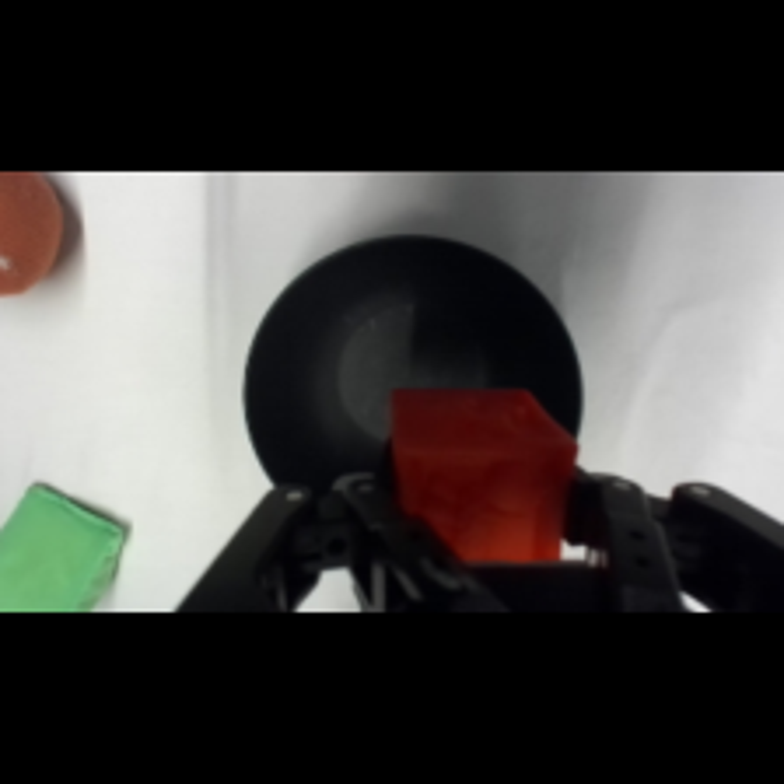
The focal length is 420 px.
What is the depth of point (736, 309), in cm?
24.6
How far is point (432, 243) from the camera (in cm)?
19.4
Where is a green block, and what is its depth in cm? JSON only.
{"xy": [54, 554], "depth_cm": 30.4}
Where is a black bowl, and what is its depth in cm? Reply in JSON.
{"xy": [365, 323], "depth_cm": 26.2}
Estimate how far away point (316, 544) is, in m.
0.108
